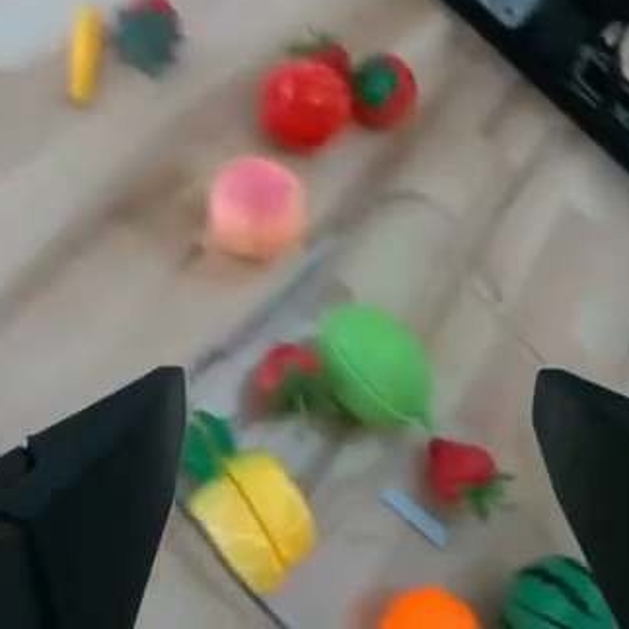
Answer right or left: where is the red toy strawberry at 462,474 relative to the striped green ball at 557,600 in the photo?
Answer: left
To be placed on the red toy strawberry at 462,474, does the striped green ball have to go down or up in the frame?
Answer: up
